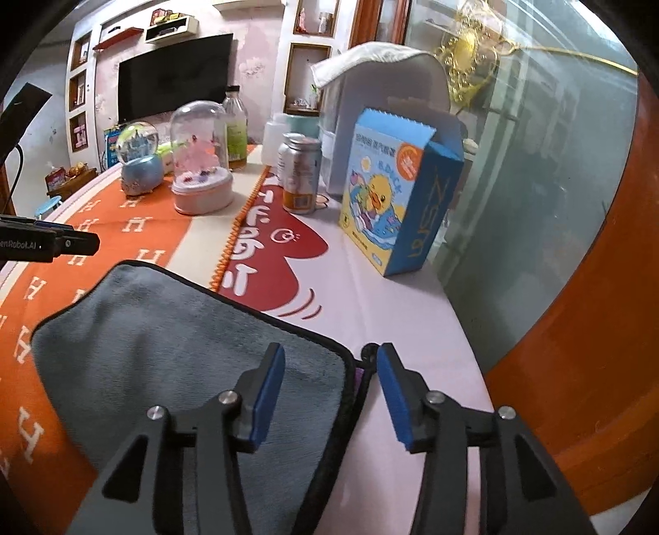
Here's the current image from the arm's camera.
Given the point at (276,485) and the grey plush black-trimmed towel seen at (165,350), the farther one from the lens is the grey plush black-trimmed towel seen at (165,350).
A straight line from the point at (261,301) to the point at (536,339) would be 27 centimeters long.
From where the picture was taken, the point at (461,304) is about 45 centimeters away.
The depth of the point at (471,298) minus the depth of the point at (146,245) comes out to 14 centimeters.
